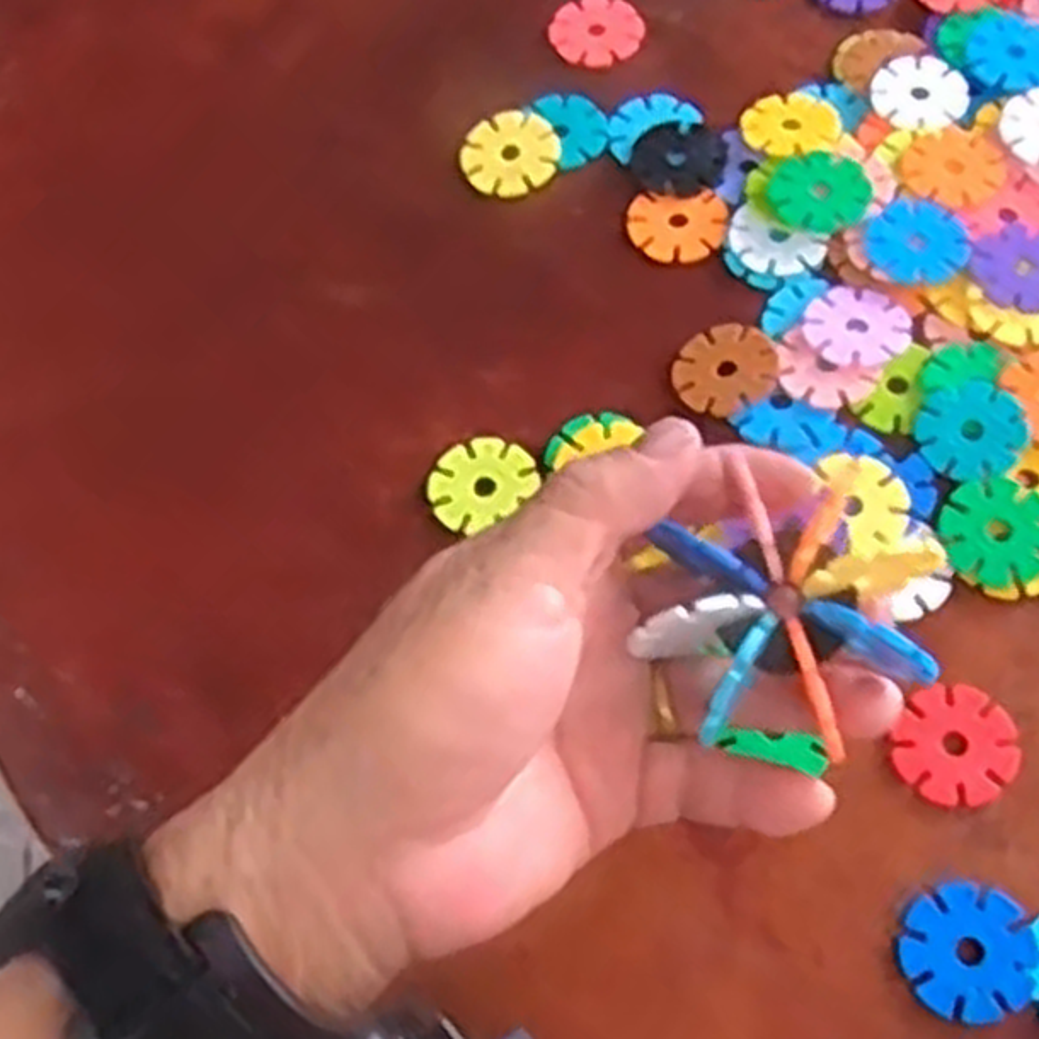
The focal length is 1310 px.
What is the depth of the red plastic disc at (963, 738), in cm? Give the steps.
Edge pixels: (888, 748), (1022, 749)
Actual span ≈ 3.5 cm
Span in pixels = √((1022 − 888)² + (749 − 748)²) = 134 px
Depth = focal length × actual span / span in pixels = 1310 × 3.5 / 134 = 34.2 cm
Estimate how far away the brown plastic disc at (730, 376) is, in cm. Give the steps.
Edge pixels: (669, 370), (779, 370)
Actual span ≈ 3.3 cm
Span in pixels = 779 − 669 = 110 px
Depth = focal length × actual span / span in pixels = 1310 × 3.3 / 110 = 39.3 cm
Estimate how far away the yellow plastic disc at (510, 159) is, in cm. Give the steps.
Edge pixels: (458, 152), (561, 152)
Actual span ≈ 3.4 cm
Span in pixels = 561 − 458 = 103 px
Depth = focal length × actual span / span in pixels = 1310 × 3.4 / 103 = 43.2 cm
